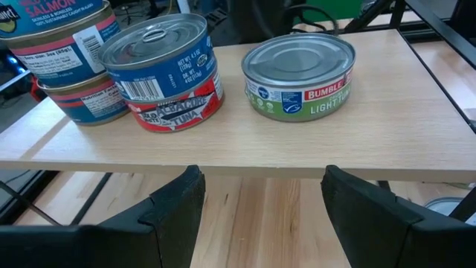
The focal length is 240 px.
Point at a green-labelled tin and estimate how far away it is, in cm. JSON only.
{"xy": [301, 74], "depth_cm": 16.4}
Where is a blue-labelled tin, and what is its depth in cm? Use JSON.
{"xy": [164, 71], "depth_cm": 16.0}
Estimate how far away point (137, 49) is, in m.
0.178
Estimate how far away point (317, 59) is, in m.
0.176
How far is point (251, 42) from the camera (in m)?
0.316
